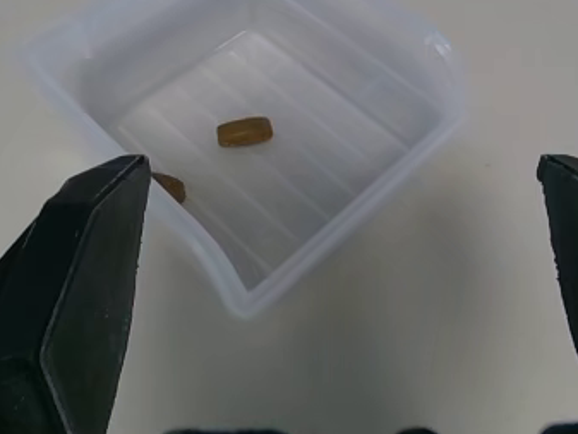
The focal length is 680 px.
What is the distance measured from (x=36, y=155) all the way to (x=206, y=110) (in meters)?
0.062

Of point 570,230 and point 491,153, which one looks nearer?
point 570,230

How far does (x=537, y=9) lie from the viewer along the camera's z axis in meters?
0.280

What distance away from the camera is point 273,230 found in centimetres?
22.2

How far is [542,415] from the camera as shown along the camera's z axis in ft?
0.634

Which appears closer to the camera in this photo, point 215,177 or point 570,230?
point 570,230

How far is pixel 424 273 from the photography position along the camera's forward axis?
0.216 m

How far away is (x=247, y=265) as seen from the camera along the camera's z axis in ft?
0.709

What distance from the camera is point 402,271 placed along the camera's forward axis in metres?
0.216

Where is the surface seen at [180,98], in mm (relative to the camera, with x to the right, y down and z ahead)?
(-41, -44, 250)

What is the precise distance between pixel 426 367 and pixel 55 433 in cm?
13.5

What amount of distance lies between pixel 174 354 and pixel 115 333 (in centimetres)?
9.8

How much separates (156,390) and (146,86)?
0.112 metres

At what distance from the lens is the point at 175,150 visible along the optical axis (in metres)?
0.238

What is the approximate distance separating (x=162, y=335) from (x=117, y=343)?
0.325 ft

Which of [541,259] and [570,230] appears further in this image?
[541,259]

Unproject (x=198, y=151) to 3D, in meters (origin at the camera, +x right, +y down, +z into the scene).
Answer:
(-0.032, -0.023, 0.238)

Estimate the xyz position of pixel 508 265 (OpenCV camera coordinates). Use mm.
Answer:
(70, 15, 218)

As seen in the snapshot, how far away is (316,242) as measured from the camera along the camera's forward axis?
0.213 m

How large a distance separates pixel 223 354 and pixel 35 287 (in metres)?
0.120

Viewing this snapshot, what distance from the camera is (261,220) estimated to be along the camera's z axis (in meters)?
0.224
